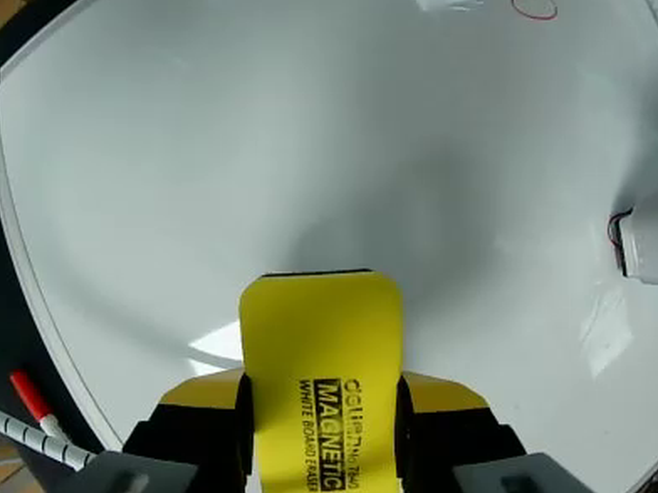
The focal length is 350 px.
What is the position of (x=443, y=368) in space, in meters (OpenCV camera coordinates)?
(0.059, 0.063, 0.168)

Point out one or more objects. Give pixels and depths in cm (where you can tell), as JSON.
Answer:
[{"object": "red circle", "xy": [536, 2], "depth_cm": 16.3}, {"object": "eraser", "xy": [319, 381], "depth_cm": 9.8}, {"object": "pen", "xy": [31, 398]}]

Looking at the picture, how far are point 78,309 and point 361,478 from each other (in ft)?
0.562

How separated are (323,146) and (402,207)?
0.156 ft

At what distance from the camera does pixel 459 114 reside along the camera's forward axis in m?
0.165

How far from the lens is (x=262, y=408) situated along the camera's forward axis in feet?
0.321

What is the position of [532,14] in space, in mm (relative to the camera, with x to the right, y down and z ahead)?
(134, -147, 164)

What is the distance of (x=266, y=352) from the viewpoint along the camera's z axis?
0.099 metres

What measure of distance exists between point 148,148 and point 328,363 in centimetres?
14.1

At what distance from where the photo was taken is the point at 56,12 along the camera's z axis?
0.156 meters

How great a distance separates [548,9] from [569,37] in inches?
0.96

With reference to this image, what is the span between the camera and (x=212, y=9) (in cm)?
16.0

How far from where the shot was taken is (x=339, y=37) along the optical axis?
163mm

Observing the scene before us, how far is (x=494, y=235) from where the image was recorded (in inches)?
6.58

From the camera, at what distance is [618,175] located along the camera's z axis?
0.551 ft
